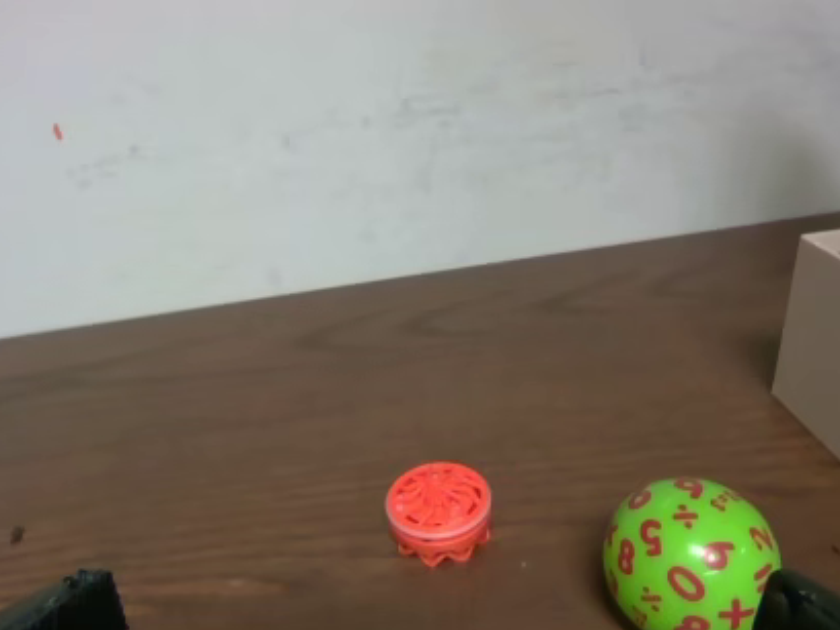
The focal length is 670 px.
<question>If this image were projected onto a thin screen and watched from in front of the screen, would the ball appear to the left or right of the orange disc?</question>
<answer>Right.</answer>
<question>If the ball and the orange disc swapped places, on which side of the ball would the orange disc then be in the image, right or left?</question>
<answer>Right.</answer>
